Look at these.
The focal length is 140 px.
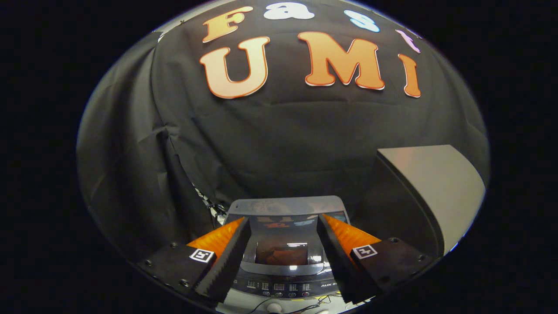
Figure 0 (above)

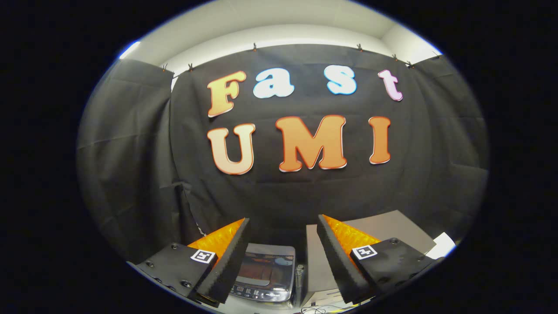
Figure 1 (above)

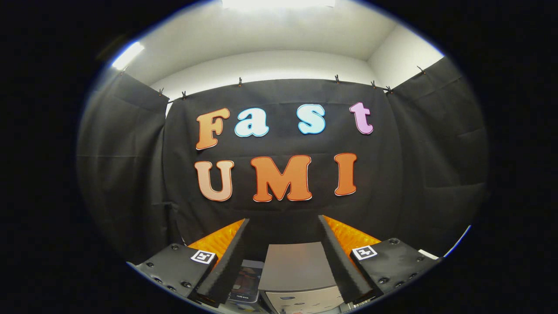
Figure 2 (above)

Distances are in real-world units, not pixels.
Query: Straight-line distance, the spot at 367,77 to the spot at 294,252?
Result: 66 inches.
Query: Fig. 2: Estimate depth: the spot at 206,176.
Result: 33 inches.
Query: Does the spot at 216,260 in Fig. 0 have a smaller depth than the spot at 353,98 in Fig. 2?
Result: Yes.
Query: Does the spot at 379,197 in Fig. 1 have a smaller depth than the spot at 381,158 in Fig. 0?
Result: No.
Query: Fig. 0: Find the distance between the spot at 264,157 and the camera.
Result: 26 inches.
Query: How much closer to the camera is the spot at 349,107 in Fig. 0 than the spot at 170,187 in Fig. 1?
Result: 10 inches.
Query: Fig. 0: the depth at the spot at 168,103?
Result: 19 inches.
